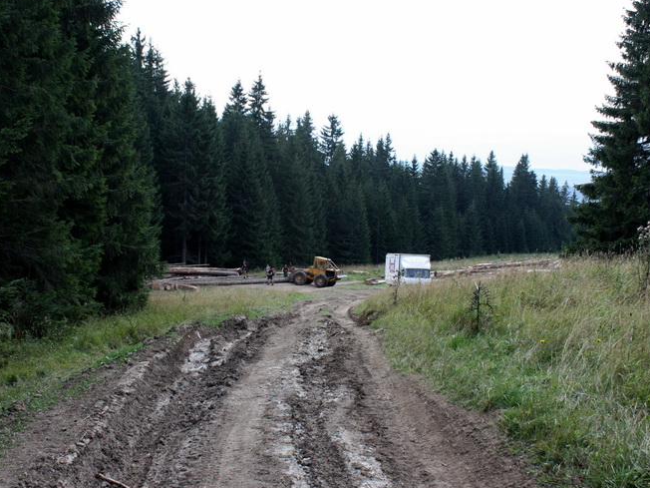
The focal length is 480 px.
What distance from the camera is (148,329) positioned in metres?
11.1

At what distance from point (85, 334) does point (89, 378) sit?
12.2 ft

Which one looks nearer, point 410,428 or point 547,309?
point 410,428

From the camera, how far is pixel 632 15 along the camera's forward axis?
21742 millimetres

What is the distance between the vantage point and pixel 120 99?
1542 centimetres

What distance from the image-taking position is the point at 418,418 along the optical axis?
5806 mm

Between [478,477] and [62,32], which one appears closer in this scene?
[478,477]

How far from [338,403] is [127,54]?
1458 centimetres

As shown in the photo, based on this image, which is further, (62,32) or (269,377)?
(62,32)

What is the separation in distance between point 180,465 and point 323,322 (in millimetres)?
9760

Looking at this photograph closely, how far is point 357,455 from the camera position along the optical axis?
4873 millimetres

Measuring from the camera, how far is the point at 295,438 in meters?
5.28

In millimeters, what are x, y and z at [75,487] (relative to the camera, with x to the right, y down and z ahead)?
(-2186, 2130, 4058)

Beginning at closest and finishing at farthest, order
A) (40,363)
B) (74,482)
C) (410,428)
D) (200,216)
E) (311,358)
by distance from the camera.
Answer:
(74,482)
(410,428)
(40,363)
(311,358)
(200,216)

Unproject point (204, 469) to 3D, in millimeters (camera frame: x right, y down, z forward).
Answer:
(-1157, 2167, 4529)

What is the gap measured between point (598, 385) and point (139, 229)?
13874mm

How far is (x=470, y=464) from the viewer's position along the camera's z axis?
457 cm

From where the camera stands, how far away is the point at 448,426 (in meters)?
5.41

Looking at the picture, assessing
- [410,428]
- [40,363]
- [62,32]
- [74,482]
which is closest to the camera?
[74,482]

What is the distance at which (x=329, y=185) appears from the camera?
6742 cm

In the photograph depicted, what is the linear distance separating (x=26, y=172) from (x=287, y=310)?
9977 mm

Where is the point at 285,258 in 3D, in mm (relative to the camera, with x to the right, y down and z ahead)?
(-4621, 1767, 55494)

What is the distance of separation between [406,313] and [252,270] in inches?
1402
